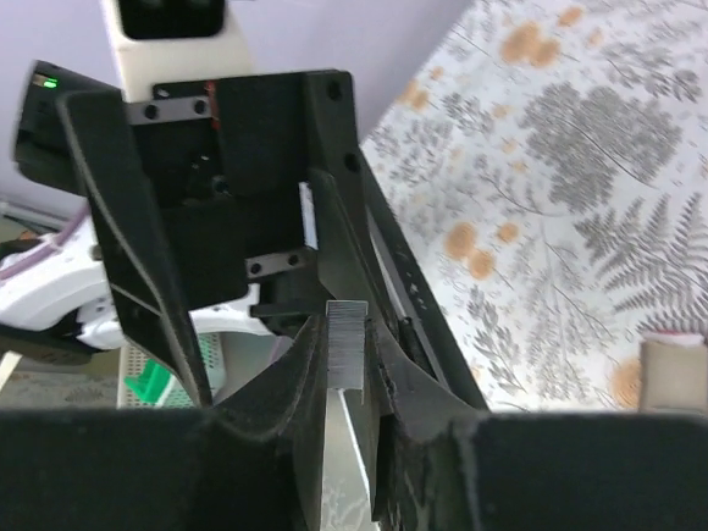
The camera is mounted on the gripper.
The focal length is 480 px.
Input: Which is more close to camera, the surface at (503, 177) or the surface at (576, 300)?
A. the surface at (503, 177) B. the surface at (576, 300)
Output: B
Input: Which is more close to camera, the surface at (471, 132) or the surface at (531, 448)?
A. the surface at (531, 448) B. the surface at (471, 132)
Output: A
Input: Which is more close to camera, the surface at (652, 473) or the surface at (540, 128)?
A. the surface at (540, 128) B. the surface at (652, 473)
Output: B
